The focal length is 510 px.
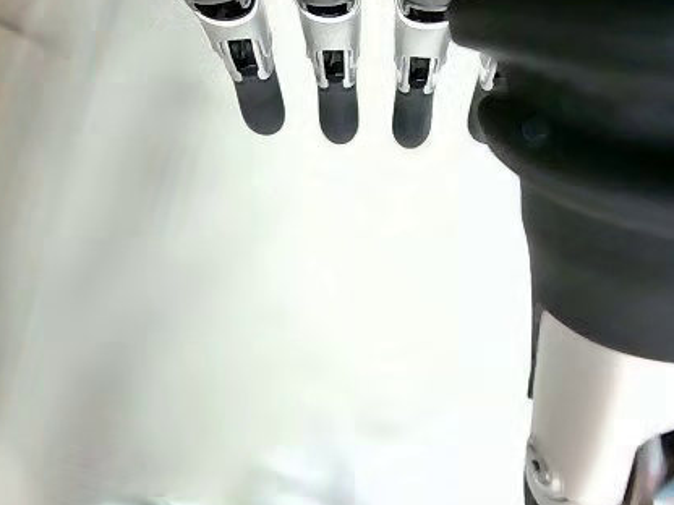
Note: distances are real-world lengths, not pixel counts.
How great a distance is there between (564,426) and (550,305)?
0.022 m

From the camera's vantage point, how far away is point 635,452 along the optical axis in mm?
71

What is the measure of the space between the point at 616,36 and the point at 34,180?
1.497 ft

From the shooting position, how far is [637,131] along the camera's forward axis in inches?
1.91

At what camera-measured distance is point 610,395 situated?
67 millimetres

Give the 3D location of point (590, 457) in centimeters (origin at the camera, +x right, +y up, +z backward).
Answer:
(3.8, -3.1, -7.5)

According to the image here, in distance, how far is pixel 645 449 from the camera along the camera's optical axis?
0.229ft

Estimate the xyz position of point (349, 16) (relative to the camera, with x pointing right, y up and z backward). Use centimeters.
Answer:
(0.4, 6.7, -14.2)

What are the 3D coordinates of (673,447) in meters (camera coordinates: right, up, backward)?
(0.047, -0.027, -0.069)

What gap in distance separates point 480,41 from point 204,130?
0.368 meters

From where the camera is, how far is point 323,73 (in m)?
0.165

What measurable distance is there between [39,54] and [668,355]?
20.17 inches

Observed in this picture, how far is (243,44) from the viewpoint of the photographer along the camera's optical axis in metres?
0.141

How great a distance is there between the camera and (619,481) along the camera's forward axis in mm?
75

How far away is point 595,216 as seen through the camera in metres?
0.054

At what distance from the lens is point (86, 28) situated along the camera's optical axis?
1.463 ft

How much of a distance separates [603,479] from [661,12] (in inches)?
2.63
